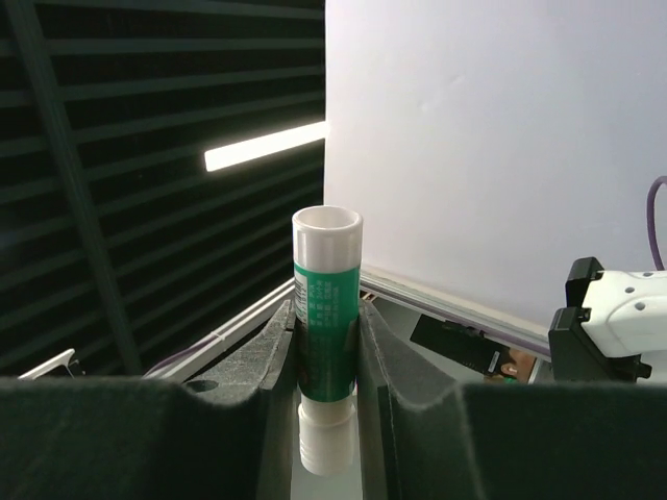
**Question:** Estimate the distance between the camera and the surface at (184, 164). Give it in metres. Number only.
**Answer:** 2.27

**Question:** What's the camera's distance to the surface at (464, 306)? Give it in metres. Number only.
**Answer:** 0.82

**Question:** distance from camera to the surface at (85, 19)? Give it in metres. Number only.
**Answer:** 1.62

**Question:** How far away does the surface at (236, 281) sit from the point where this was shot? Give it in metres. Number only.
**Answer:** 2.81

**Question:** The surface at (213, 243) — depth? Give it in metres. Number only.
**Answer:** 2.60

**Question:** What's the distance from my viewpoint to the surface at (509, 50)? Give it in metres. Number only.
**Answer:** 0.62

